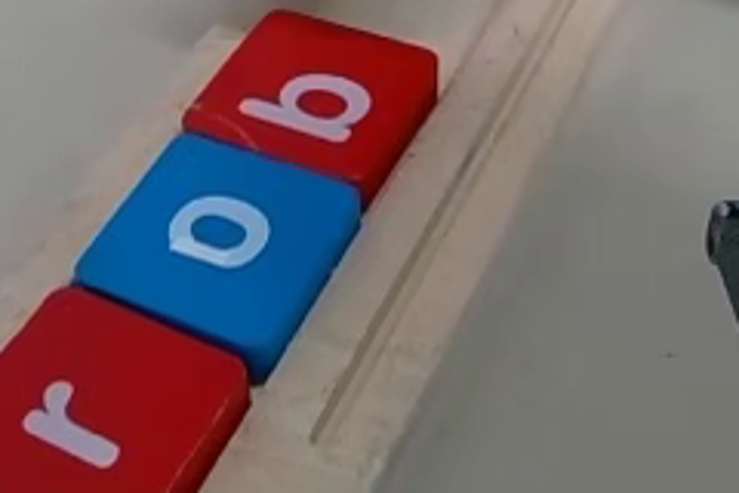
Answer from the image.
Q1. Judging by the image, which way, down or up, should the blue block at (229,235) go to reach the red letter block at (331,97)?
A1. up

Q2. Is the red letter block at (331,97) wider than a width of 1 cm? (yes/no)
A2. yes

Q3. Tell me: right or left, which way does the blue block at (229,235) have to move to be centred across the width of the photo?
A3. right

